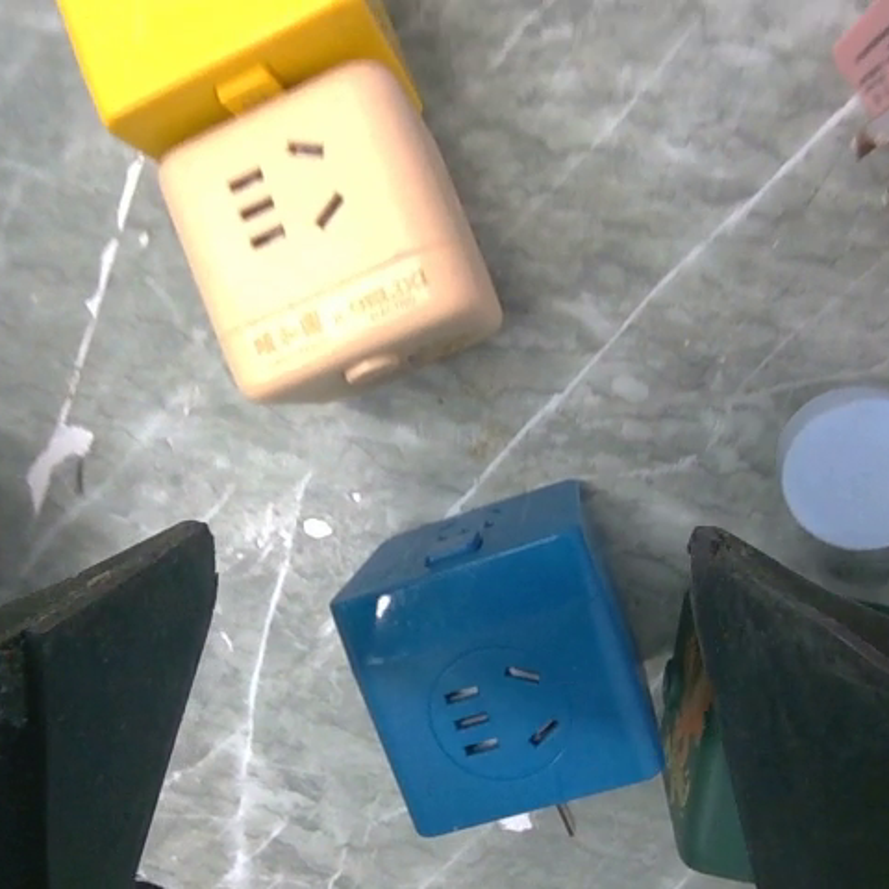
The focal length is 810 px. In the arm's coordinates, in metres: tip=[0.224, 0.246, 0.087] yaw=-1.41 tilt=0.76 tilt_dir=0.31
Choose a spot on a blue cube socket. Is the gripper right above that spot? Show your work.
Blue cube socket: pixel (478, 615)
Where the gripper would land: (500, 474)
Gap right in the picture ≈ 0.003 m
Gap up in the picture ≈ -0.021 m
Picture right, in the arm's axes = (cos(yaw), sin(yaw)) = (cos(-1.41), sin(-1.41)) = (0.160, -0.987)
Picture up, in the arm's axes = (-sin(yaw), cos(yaw)) = (0.987, 0.160)
Move = gap right × picture right + gap up × picture up = 0.003 × (0.160, -0.987) + (-0.021) × (0.987, 0.160) = (-0.020, -0.006) m
New position = tip + move = (0.224, 0.246) + (-0.020, -0.006) = (0.204, 0.240) m
Distance to move = √((-0.020)² + (-0.006)²) = 0.021 m
Lined up (within 0.02 m)? 0.021 ≥ 0.02, so no
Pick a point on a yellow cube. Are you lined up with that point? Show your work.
Yellow cube: pixel (184, 60)
Where the gripper would land: (500, 474)
Gap right in the picture ≈ -0.054 m
Gap up in the picture ≈ 0.092 m
Picture right, in the arm's axes = (cos(yaw), sin(yaw)) = (cos(-1.41), sin(-1.41)) = (0.160, -0.987)
Picture up, in the arm's axes = (-sin(yaw), cos(yaw)) = (0.987, 0.160)
Move = gap right × picture right + gap up × picture up = -0.054 × (0.160, -0.987) + 0.092 × (0.987, 0.160) = (0.082, 0.068) m
New position = tip + move = (0.224, 0.246) + (0.082, 0.068) = (0.306, 0.314) m
Distance to move = √(0.082² + 0.068²) = 0.107 m
Lined up (within 0.02 m)? 0.107 ≥ 0.02, so no
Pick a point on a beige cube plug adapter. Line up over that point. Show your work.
Beige cube plug adapter: pixel (336, 263)
Where the gripper would land: (500, 474)
Gap right in the picture ≈ -0.026 m
Gap up in the picture ≈ 0.053 m
Picture right, in the arm's axes = (cos(yaw), sin(yaw)) = (cos(-1.41), sin(-1.41)) = (0.160, -0.987)
Picture up, in the arm's axes = (-sin(yaw), cos(yaw)) = (0.987, 0.160)
Move = gap right × picture right + gap up × picture up = -0.026 × (0.160, -0.987) + 0.053 × (0.987, 0.160) = (0.048, 0.034) m
New position = tip + move = (0.224, 0.246) + (0.048, 0.034) = (0.272, 0.280) m
Distance to move = √(0.048² + 0.034²) = 0.059 m
Lined up to begin with (within 0.02 m)? 0.059 ≥ 0.02, so no
